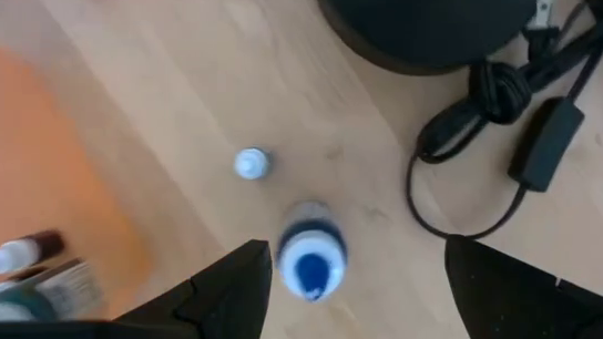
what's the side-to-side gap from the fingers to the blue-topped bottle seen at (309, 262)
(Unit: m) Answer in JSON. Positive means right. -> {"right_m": -0.017}
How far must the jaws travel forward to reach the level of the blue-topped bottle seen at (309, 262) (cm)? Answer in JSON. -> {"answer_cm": 4.2}
